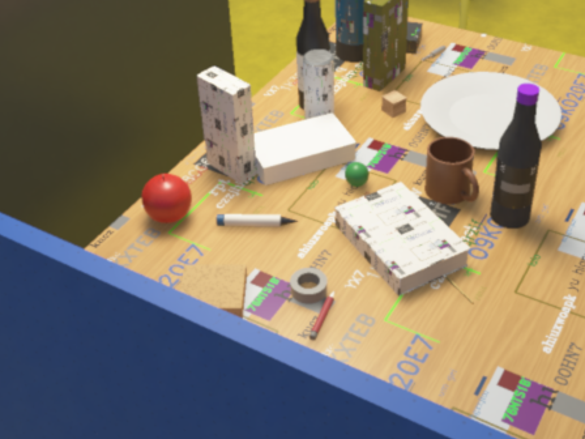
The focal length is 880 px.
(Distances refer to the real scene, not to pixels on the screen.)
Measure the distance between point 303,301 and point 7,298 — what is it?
0.520 m

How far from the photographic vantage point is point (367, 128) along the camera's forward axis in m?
1.542

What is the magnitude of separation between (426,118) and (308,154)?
239mm

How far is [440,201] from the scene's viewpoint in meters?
1.380

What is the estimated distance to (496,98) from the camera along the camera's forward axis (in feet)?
5.217

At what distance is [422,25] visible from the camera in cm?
175.8

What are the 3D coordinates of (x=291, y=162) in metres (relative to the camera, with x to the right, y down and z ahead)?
(-0.001, -0.093, 1.423)

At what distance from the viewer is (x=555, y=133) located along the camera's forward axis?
150.9 centimetres

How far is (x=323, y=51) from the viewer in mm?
1488

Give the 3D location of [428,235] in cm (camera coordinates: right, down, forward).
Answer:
(19.8, 2.3, 127.6)

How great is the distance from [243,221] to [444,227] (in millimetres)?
303

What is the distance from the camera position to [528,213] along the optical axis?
132.2 cm

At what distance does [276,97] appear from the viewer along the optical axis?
1.630 meters

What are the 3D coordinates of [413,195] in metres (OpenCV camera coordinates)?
(0.185, -0.038, 1.346)

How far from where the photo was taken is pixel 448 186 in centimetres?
135.6

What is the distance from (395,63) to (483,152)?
0.274m

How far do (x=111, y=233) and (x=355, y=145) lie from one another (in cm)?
42.3
